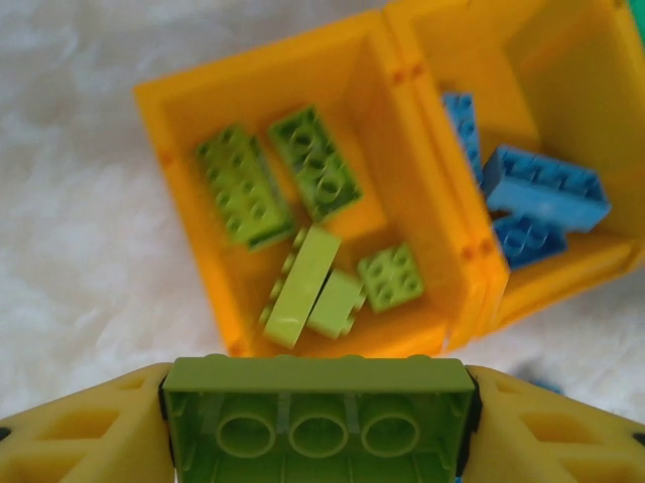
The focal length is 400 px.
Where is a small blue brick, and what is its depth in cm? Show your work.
Position in the image: (529, 240)
Edge pixels: (524, 217), (540, 260)
Span in the image = sqrt((540 - 524)^2 + (260 - 217)^2) = 46 px
Actual span: about 2.8 cm
Depth = focal length * actual span / span in the image = 400 * 2.8 / 46 = 24.3 cm
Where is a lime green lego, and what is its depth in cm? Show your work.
Position in the image: (328, 186)
Edge pixels: (291, 116), (338, 209)
Span in the image = sqrt((338 - 291)^2 + (209 - 116)^2) = 104 px
Actual span: about 6.2 cm
Depth = focal length * actual span / span in the image = 400 * 6.2 / 104 = 23.8 cm
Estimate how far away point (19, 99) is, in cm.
24.1
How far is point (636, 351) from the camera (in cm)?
27.2
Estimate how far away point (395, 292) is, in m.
0.23
